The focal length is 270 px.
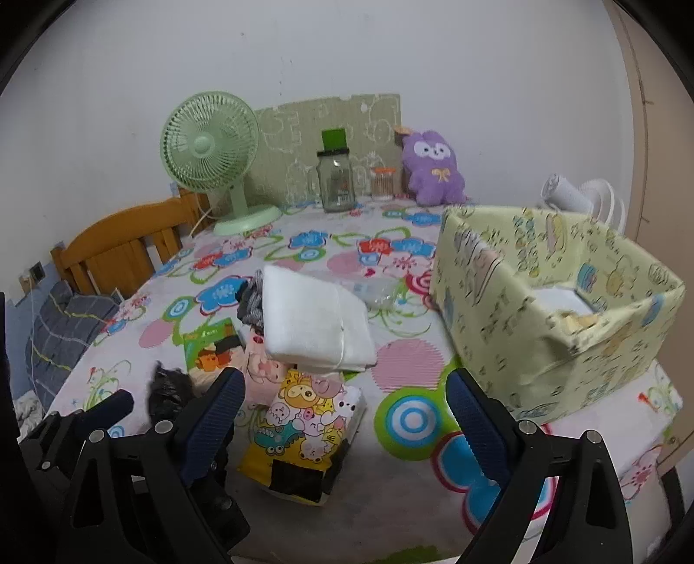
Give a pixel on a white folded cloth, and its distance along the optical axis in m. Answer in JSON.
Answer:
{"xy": [312, 320], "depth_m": 0.174}

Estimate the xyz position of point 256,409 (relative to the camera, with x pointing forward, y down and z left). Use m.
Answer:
(0.178, 0.083, 0.065)

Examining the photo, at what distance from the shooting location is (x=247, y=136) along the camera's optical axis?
417 mm

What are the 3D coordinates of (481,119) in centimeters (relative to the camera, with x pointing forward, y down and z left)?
(54.9, -49.3, -37.8)

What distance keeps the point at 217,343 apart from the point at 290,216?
17.77 inches

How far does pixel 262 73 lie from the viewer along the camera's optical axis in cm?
48.5

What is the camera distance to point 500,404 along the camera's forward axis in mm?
80

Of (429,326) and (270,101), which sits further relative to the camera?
(270,101)

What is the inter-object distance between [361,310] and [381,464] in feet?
0.39

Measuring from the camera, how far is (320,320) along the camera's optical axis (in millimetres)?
178

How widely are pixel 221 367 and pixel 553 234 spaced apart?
32.4 cm

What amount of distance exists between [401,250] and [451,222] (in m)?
0.19

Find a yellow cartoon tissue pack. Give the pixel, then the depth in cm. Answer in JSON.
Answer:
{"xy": [308, 424], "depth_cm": 13.5}

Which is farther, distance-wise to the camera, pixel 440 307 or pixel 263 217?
pixel 263 217

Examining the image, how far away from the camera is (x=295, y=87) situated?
20.35 inches

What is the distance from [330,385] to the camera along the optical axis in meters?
0.15

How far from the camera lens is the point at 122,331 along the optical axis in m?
0.28

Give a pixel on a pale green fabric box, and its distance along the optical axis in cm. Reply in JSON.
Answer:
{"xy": [559, 300], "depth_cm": 21.7}

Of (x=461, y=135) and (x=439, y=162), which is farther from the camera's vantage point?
(x=461, y=135)

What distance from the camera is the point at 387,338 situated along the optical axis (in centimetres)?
22.8
